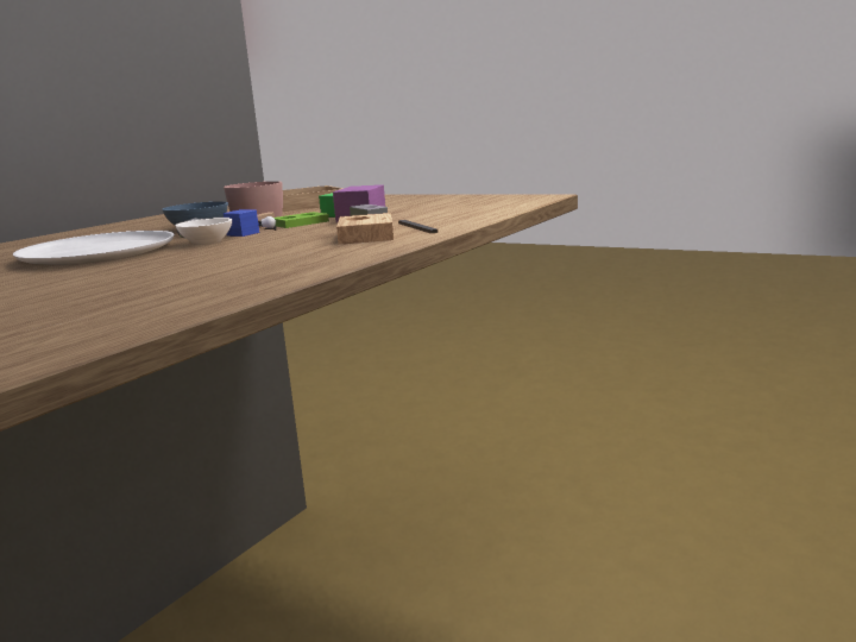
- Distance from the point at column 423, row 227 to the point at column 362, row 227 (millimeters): 109
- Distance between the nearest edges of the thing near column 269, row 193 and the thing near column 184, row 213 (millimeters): 8
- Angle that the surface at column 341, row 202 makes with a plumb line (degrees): 0
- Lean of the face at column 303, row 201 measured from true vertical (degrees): 0
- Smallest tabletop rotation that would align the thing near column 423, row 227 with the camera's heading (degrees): 22
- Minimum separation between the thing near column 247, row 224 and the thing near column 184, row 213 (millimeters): 82
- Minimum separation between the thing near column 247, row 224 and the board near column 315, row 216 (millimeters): 50
